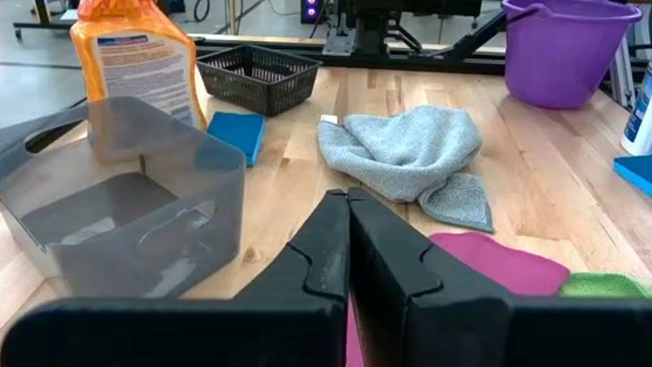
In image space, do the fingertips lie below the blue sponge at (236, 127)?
yes
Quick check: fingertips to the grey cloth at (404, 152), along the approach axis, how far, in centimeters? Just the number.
28.8
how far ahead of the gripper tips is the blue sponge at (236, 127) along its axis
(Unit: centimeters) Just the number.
39.1
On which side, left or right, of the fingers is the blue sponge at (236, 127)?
left
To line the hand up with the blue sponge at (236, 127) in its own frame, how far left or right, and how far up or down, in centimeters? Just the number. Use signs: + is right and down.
[-9.5, +11.7]
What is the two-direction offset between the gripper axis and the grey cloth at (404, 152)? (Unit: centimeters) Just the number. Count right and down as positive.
[+8.3, +10.7]
